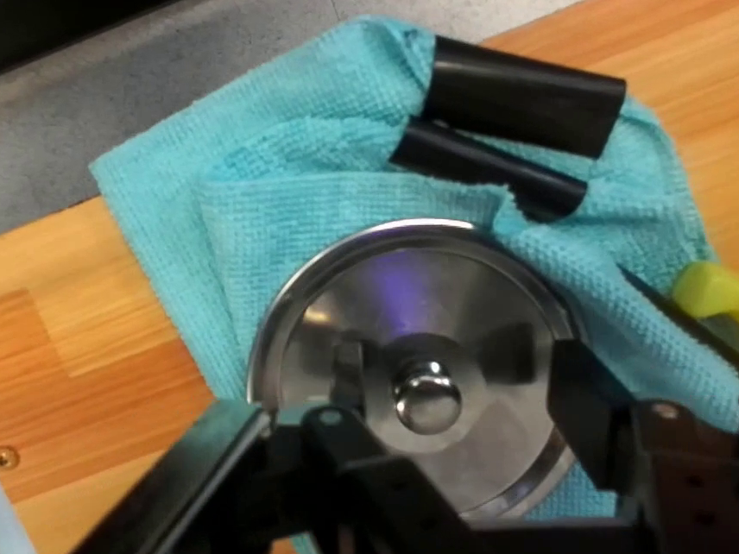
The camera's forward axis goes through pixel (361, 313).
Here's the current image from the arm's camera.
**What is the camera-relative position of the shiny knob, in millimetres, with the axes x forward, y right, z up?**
(175, 20, -25)

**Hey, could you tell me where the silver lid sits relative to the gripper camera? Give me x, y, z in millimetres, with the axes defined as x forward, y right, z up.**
(189, 38, -47)

